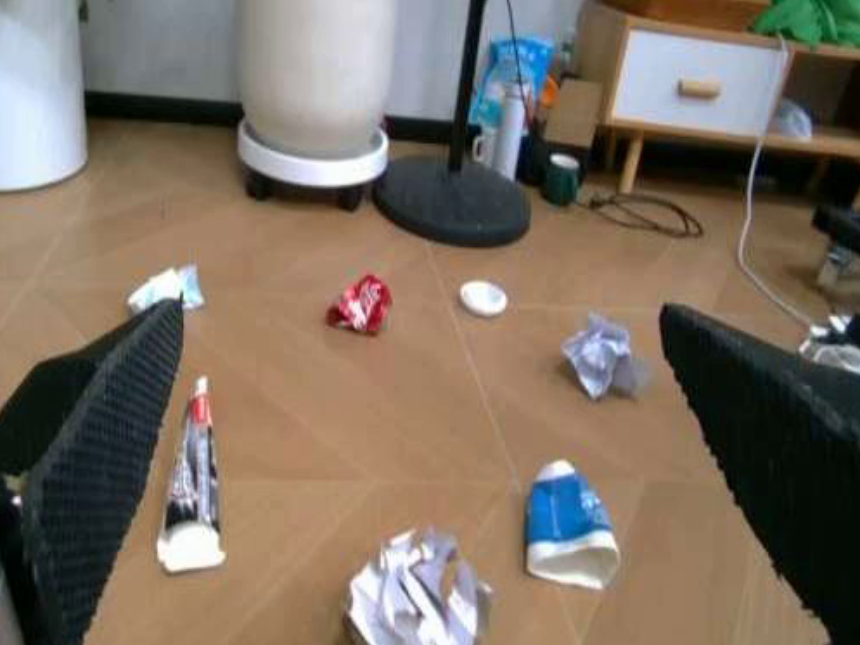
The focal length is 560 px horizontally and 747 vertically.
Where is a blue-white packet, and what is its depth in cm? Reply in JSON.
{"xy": [568, 526], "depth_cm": 68.5}
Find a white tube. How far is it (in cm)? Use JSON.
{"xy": [192, 478], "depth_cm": 68.2}
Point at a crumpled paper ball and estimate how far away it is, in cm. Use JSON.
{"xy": [416, 600], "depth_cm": 54.6}
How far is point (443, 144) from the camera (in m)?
1.881
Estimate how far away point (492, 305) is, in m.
1.111
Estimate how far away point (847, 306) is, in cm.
130.4
